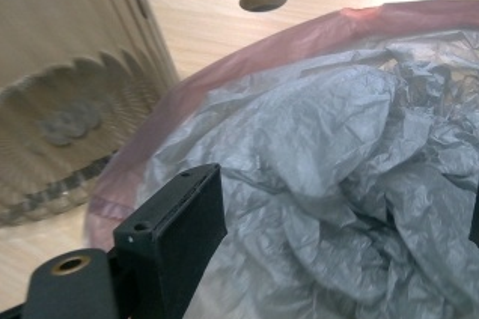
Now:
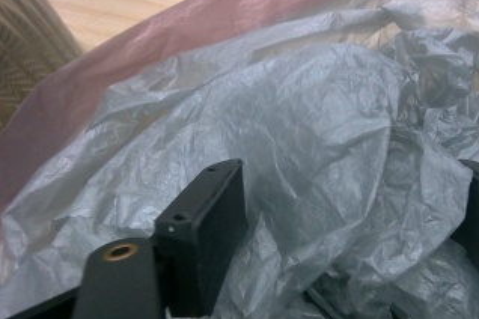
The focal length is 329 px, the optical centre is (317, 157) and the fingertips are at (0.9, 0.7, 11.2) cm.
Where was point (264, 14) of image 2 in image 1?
[307, 51]
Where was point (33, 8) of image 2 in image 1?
[155, 49]
